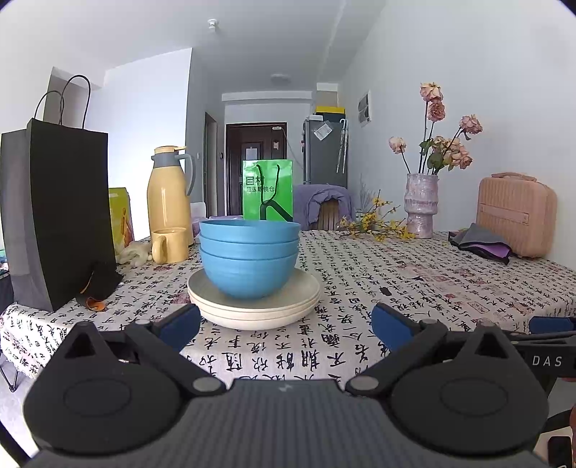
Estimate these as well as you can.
The depth of pixel column 392, row 46 is 1.6m.
When pixel column 375, row 216 and pixel column 336, row 72 are compared by distance to the camera, the closer is pixel column 375, row 216.
The distance from pixel column 336, row 72 to pixel column 392, row 46 is 1.9m.
Out of pixel column 308, row 168 and pixel column 253, row 22, the one further from the camera is pixel column 308, row 168.
